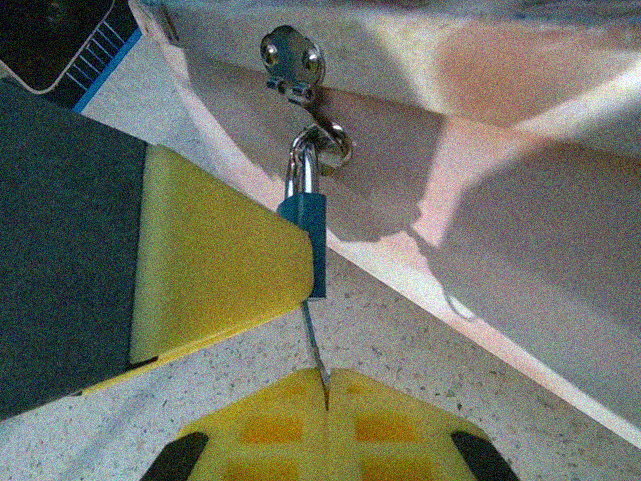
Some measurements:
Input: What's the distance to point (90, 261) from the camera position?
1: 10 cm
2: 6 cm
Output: 2
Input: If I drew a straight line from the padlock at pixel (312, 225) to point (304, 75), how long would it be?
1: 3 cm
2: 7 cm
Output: 1
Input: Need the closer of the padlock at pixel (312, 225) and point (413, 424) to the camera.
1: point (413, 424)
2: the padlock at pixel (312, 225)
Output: 1
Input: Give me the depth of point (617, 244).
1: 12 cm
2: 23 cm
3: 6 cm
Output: 3
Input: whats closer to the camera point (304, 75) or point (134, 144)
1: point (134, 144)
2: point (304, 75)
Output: 1
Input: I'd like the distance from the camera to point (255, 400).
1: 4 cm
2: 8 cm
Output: 2
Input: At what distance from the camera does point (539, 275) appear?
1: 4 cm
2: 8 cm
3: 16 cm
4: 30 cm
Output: 2
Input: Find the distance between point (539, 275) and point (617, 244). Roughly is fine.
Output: 2 cm.
